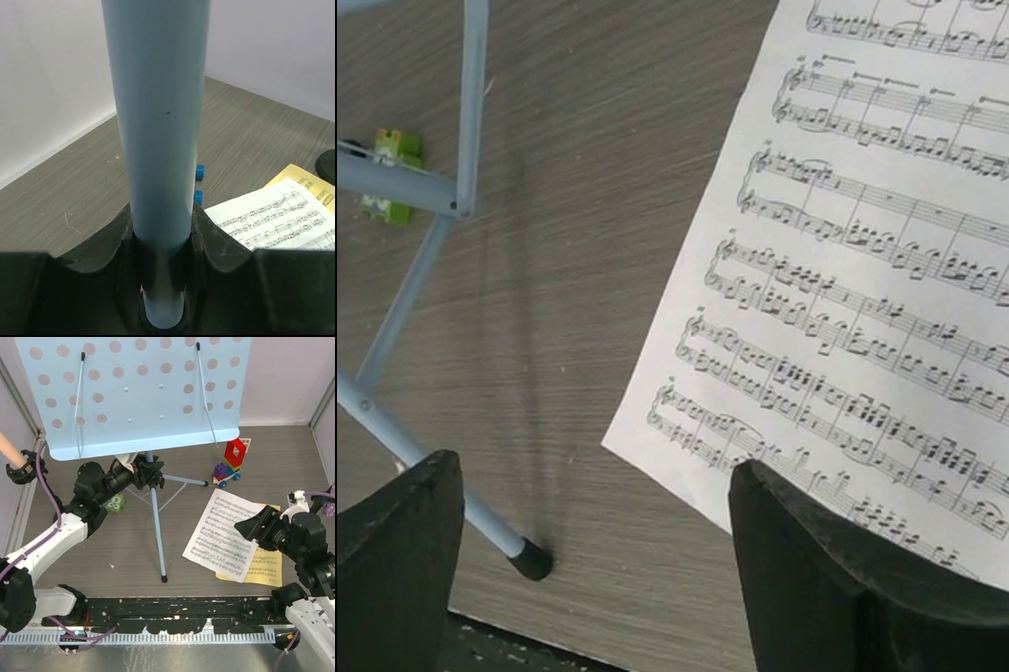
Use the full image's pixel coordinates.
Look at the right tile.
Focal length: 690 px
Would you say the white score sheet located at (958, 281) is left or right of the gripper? right
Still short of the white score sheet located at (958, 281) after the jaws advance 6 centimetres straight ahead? Yep
